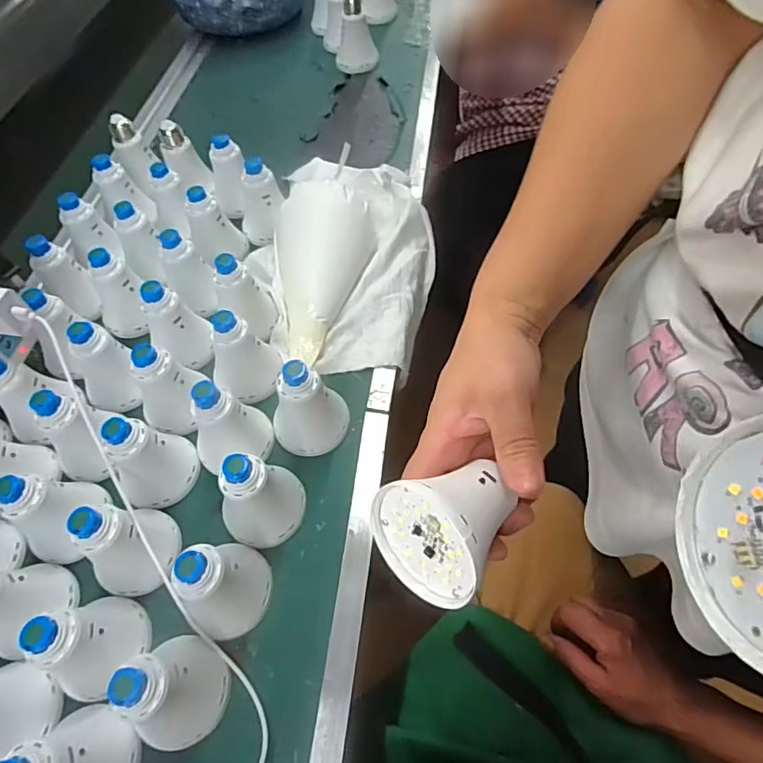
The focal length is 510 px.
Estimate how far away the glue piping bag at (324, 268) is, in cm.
51.5
